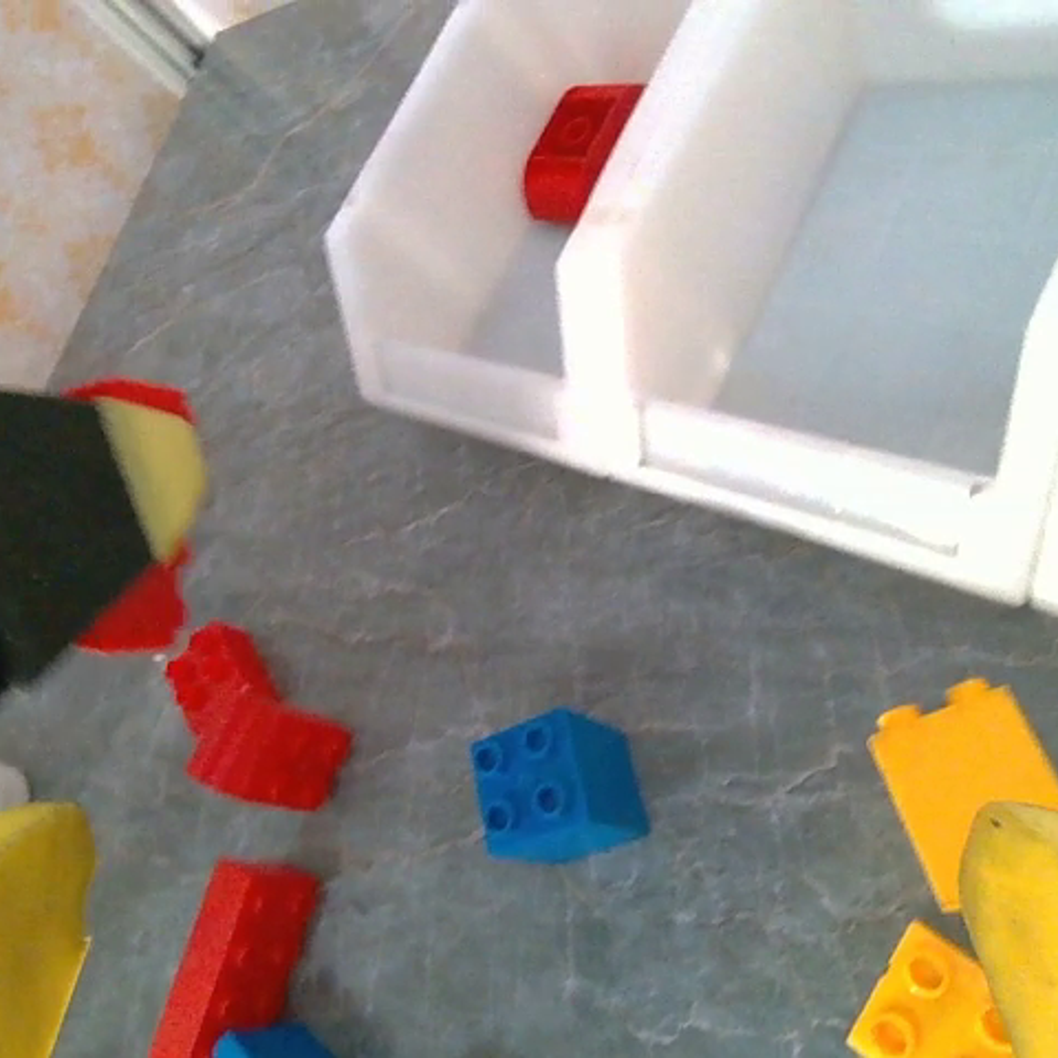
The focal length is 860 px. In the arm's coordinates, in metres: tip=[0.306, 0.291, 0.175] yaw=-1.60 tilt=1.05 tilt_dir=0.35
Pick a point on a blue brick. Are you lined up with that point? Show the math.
Blue brick: pixel (558, 783)
Going straight down, the gripper lands at: (872, 912)
Error right in the picture ~ -0.063 m
Error up in the picture ~ 0.031 m
Picture right, in the arm's axes = (cos(yaw), sin(yaw)) = (cos(-1.60), sin(-1.60)) = (-0.029, -1.000)
Picture up, in the arm's axes = (-sin(yaw), cos(yaw)) = (1.000, -0.029)
Move = error right * picture right + error up * picture up = -0.063 * (-0.029, -1.000) + 0.031 * (1.000, -0.029) = (0.033, 0.062) m
Target = tip + move = (0.306, 0.291) + (0.033, 0.062) = (0.339, 0.353) m
Distance to move = sqrt(0.033**2 + 0.062**2) = 0.070 m
Lined up (within 0.02 m)? 0.070 >= 0.02, so no
